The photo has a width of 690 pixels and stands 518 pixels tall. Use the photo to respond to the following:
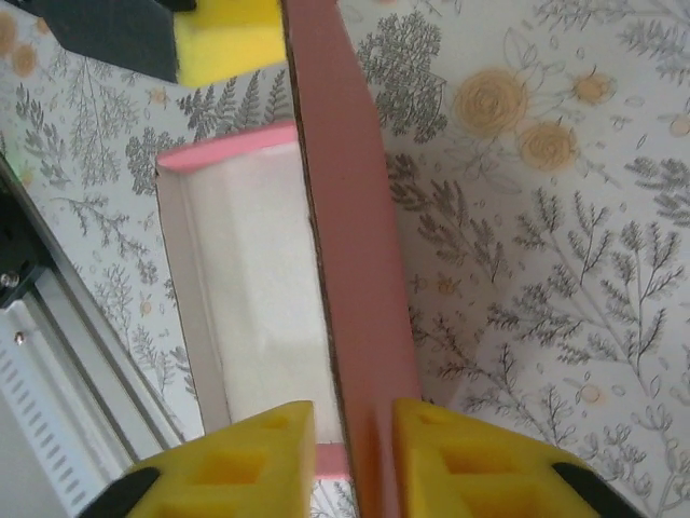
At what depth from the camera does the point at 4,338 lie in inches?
14.42

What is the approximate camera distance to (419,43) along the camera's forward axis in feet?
0.856

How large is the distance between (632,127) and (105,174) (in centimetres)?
36.7

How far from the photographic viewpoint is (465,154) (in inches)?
9.88

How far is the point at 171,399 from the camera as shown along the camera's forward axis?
312mm

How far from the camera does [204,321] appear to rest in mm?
303

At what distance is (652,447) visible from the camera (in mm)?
218

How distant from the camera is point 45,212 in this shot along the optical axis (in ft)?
1.169

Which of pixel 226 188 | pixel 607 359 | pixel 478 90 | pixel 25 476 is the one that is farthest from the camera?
pixel 25 476

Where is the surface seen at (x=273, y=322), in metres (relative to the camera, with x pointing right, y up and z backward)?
(-0.051, -0.043, -0.287)

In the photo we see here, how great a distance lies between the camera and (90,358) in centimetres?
33.7

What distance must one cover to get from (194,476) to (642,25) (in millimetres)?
290

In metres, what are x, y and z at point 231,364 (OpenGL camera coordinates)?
(-0.082, -0.074, -0.296)

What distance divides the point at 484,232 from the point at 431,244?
0.031 metres

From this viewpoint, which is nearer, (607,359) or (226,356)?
(607,359)

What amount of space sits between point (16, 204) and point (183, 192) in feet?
0.596

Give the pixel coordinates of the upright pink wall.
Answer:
(356,270)

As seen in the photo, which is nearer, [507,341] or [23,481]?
[507,341]
